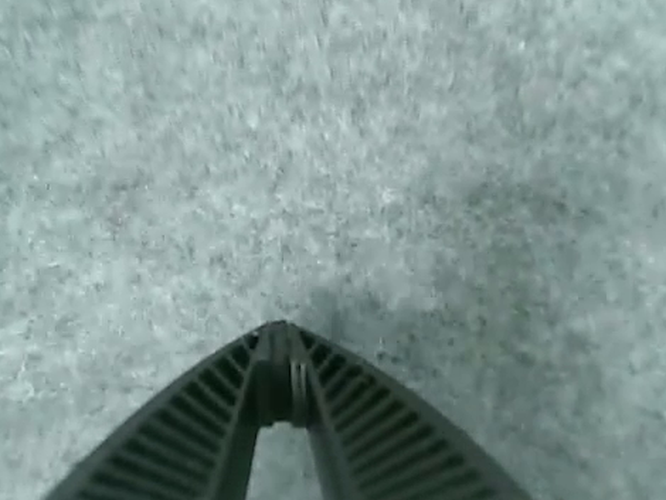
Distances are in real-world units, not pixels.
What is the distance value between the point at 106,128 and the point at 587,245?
0.13m

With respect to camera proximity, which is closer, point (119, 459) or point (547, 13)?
point (119, 459)

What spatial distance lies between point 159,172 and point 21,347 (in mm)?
54

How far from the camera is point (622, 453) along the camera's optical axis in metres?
0.15

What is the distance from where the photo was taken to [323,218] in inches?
6.51

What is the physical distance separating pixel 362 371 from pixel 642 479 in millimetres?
83

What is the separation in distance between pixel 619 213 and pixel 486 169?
0.118ft

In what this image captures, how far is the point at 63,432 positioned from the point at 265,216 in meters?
0.07

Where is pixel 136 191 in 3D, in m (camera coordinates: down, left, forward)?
(-0.015, 0.051, 0.166)

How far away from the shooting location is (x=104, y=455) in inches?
3.56

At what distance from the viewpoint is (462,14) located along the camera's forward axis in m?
0.18

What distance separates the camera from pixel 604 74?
7.00 inches

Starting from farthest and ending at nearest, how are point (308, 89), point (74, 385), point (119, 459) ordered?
point (308, 89)
point (74, 385)
point (119, 459)

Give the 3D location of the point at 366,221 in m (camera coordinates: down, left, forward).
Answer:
(-0.007, -0.009, 0.165)

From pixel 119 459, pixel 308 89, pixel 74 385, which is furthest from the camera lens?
pixel 308 89

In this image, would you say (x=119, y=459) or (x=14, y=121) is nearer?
(x=119, y=459)

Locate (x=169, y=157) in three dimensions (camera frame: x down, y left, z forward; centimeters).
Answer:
(-2.5, 4.4, 16.9)

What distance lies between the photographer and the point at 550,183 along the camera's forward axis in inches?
6.67

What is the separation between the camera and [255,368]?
4.51 inches

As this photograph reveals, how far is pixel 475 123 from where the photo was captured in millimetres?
173

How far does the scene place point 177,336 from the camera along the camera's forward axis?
15.6cm

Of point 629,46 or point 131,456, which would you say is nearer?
point 131,456

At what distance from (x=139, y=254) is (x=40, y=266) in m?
0.03
